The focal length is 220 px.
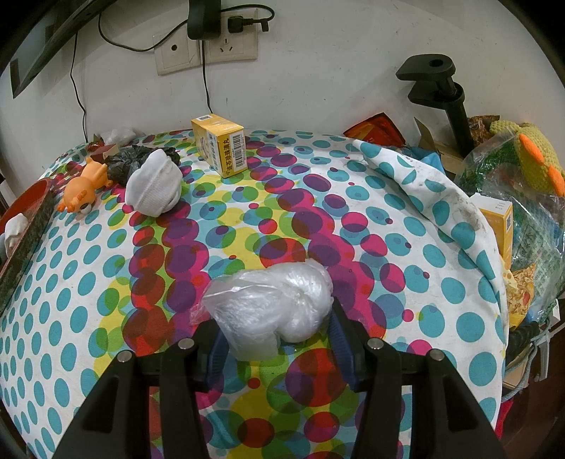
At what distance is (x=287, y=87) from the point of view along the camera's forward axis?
9.84 inches

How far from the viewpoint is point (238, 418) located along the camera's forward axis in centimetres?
8.5

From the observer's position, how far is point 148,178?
147 mm

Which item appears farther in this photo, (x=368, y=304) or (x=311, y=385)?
(x=368, y=304)

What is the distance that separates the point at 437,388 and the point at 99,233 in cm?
27.8

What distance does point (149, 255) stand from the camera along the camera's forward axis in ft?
0.50

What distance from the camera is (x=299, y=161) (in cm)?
23.5

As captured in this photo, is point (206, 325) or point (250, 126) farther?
point (250, 126)

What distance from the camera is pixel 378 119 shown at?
0.798ft

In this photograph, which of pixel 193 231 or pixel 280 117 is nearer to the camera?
pixel 193 231

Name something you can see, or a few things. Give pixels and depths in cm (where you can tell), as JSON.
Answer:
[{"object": "crumpled clear plastic bag", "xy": [272, 304]}, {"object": "dotted desk cloth", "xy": [388, 246], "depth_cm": 15.7}, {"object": "yellow carton", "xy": [221, 146], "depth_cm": 18.8}, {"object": "white sock ball", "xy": [155, 186], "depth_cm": 15.2}]

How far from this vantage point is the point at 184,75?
240mm

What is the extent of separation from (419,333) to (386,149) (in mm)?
175

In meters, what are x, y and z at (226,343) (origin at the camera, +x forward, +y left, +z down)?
(0.093, 0.025, 0.047)

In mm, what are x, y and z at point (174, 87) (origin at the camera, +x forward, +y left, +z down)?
(257, 170, -257)

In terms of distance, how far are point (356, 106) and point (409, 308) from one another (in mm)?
275

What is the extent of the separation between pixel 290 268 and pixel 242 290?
27 millimetres

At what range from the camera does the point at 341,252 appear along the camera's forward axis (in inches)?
6.06
